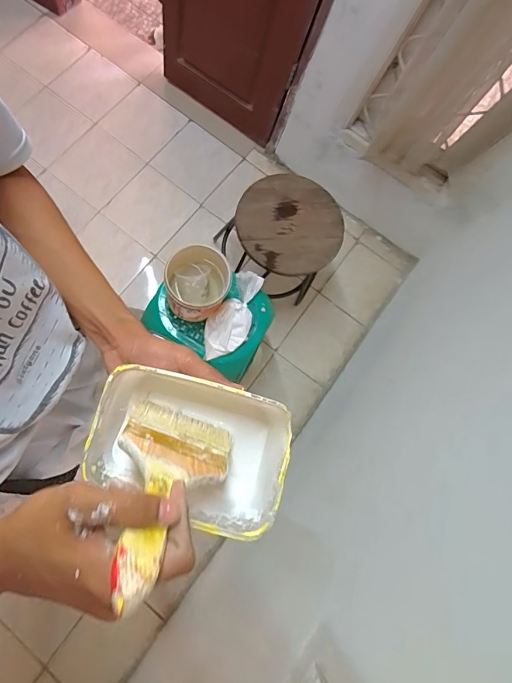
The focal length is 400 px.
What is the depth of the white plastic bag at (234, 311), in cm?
104.7
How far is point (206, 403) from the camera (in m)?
0.336
